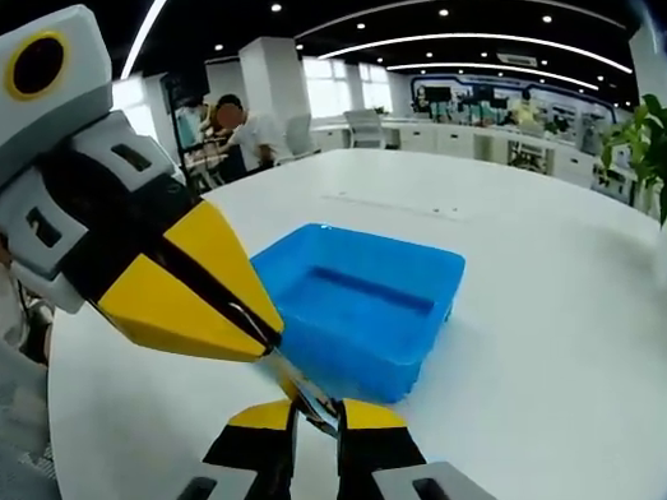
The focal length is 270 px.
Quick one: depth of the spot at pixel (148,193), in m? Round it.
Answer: Looks like 0.07 m.
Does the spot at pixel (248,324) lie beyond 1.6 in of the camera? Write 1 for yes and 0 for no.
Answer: 1
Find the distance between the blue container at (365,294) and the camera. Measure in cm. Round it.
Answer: Roughly 25 cm.
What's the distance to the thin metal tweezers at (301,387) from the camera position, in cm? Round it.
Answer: The camera is 8 cm from the thin metal tweezers at (301,387).
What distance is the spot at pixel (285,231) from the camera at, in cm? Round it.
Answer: Around 41 cm.
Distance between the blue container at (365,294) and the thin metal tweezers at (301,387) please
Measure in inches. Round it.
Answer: Best guess: 7 in.
